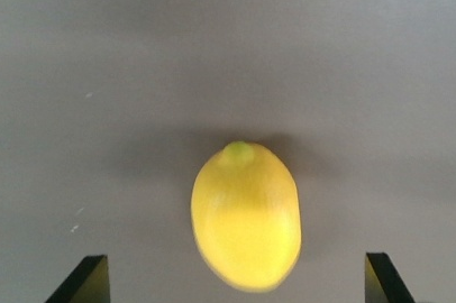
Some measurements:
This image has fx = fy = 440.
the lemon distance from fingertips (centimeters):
7
